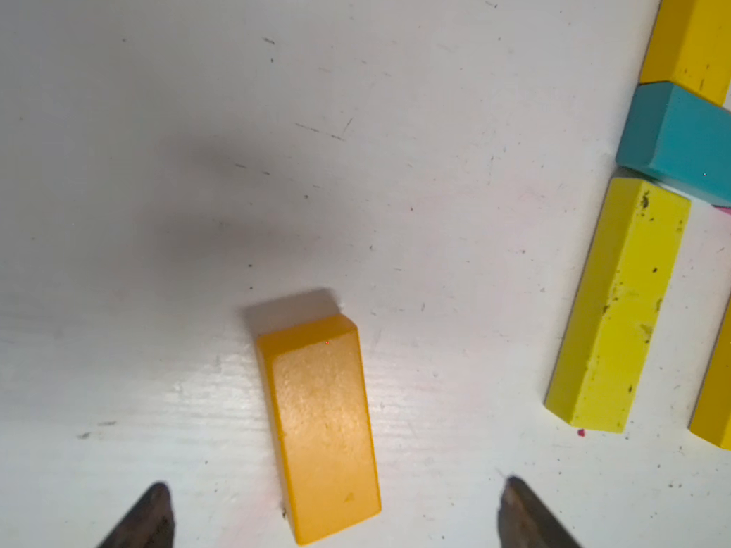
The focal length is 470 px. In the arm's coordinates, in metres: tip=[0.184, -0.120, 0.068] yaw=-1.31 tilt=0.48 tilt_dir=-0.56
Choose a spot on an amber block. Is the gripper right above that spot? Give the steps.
Amber block: at (321, 426)
Where the gripper would land: (277, 399)
Offset right in the image ≈ 0.013 m
Offset up in the image ≈ -0.010 m
Image right, in the arm's axes = (cos(yaw), sin(yaw)) = (cos(-1.31), sin(-1.31)) = (0.258, -0.966)
Image up, in the arm's axes = (-sin(yaw), cos(yaw)) = (0.966, 0.258)
Move = offset right × image right + offset up × image up = 0.013 × (0.258, -0.966) + (-0.010) × (0.966, 0.258) = (-0.006, -0.015) m
New position = tip + move = (0.184, -0.120) + (-0.006, -0.015) = (0.178, -0.135) m
Length of the move = √((-0.006)² + (-0.015)²) = 0.016 m
Lined up (within 0.02 m)? 0.016 < 0.02, so yes
